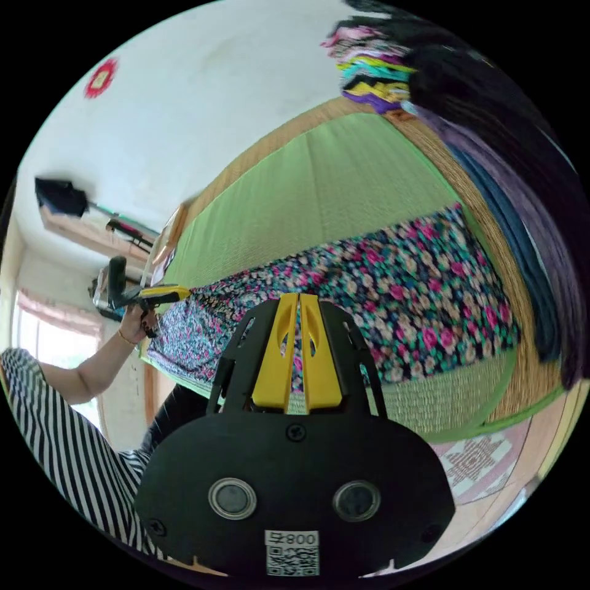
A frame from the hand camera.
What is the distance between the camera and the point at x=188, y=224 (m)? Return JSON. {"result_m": 1.064}
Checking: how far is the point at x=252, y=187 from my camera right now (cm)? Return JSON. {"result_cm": 61.0}
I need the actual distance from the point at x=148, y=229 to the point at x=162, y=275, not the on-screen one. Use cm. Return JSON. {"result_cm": 73.3}
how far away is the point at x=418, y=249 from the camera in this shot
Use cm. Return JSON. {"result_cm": 23.5}
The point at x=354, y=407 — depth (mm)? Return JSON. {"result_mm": 58}
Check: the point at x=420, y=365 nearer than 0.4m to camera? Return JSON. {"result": true}
